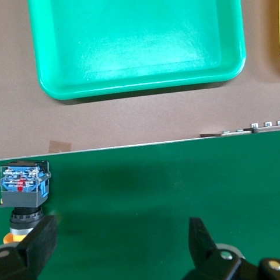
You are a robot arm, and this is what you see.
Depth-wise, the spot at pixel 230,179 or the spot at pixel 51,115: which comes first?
the spot at pixel 230,179
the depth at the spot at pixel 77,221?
232 mm
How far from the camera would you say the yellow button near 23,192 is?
203 mm
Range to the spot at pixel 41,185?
210 mm
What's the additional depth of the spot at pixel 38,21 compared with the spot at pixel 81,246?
40 mm
